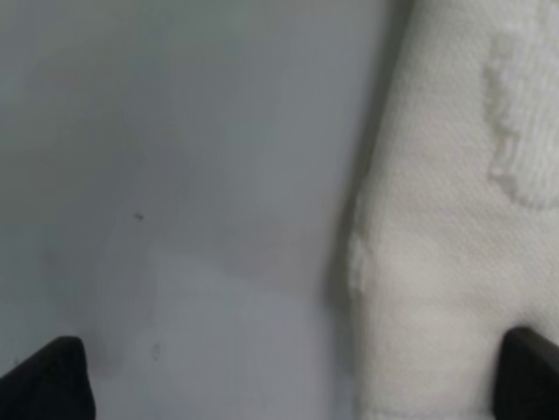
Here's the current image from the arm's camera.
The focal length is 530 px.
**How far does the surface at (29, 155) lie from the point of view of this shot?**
118 mm

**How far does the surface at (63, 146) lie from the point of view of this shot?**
116 mm

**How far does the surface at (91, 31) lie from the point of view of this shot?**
106 mm

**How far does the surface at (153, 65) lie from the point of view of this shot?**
107 mm

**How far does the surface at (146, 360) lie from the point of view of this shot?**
135 mm

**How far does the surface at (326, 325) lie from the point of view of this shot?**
125 mm

